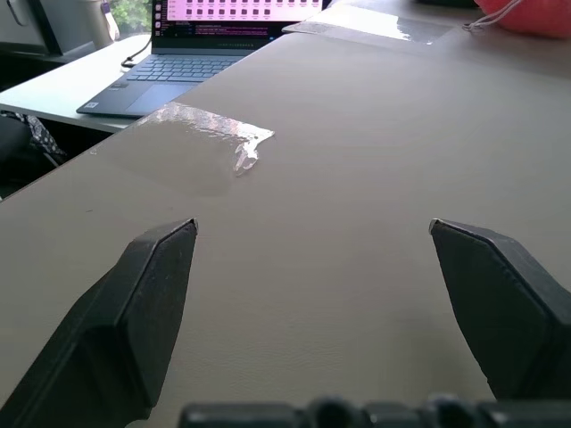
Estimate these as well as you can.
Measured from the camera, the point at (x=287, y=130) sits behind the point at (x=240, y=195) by 1.6 in.
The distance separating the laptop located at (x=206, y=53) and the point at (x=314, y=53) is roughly 14.3 in.
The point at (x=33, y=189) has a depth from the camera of 6.8 in.
